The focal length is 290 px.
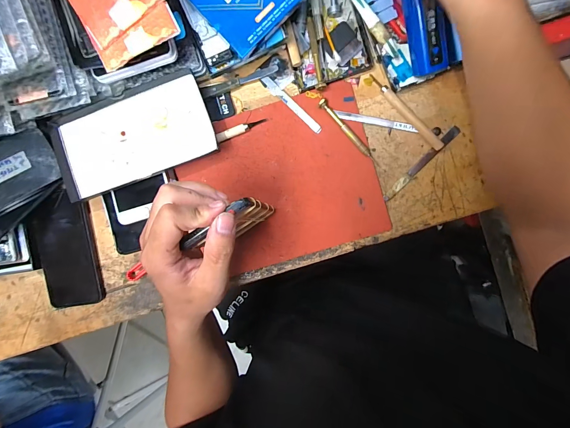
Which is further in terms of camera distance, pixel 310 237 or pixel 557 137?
pixel 310 237

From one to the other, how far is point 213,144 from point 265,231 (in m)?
0.130

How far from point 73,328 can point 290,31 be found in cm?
49.5

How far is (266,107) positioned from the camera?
385mm

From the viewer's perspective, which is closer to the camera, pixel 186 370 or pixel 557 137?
pixel 557 137

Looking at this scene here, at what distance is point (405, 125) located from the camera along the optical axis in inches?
14.94

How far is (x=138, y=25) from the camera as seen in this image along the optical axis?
0.290 m

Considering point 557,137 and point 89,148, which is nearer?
point 557,137

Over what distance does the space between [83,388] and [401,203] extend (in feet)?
2.543

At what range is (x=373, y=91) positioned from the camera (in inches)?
15.00

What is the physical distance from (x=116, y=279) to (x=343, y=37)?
17.43 inches

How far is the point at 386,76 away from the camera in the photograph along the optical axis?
1.230 ft

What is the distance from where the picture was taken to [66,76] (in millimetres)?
321

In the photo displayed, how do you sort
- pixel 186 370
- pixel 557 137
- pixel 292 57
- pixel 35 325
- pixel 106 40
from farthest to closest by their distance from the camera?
pixel 35 325, pixel 292 57, pixel 186 370, pixel 106 40, pixel 557 137

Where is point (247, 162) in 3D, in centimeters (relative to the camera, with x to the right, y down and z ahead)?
(-5.0, -6.9, 39.3)

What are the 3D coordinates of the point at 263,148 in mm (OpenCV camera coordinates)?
(-29, -87, 390)

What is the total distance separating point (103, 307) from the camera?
41.3cm

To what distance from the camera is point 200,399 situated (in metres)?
0.352

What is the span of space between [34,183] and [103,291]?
0.538 feet

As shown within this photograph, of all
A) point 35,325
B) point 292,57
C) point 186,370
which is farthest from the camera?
point 35,325

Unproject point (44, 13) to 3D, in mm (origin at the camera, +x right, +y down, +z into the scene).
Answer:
(-252, -209, 308)

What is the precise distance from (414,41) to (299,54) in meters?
0.136

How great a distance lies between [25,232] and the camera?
392mm
